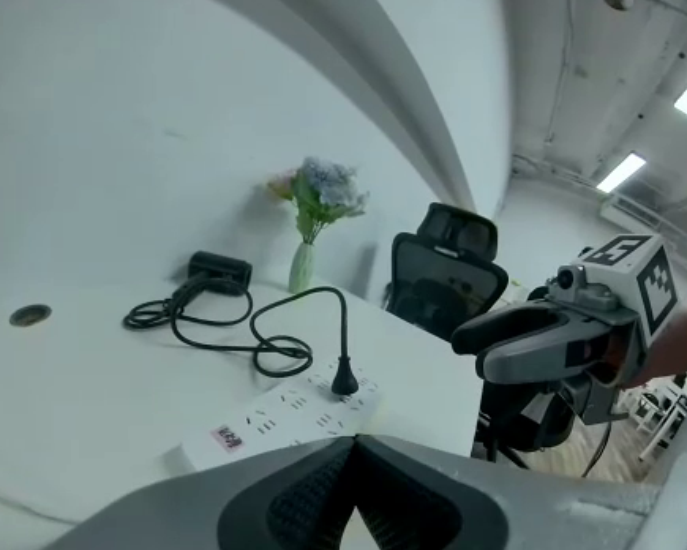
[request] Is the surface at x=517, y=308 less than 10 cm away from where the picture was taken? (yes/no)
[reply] no
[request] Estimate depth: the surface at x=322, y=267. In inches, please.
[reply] 35.4 in
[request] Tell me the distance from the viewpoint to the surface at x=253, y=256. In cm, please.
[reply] 63.3 cm
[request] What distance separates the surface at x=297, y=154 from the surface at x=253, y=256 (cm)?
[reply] 30.8 cm
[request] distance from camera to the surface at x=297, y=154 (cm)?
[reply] 64.1 cm
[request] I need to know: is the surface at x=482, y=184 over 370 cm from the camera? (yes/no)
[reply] no
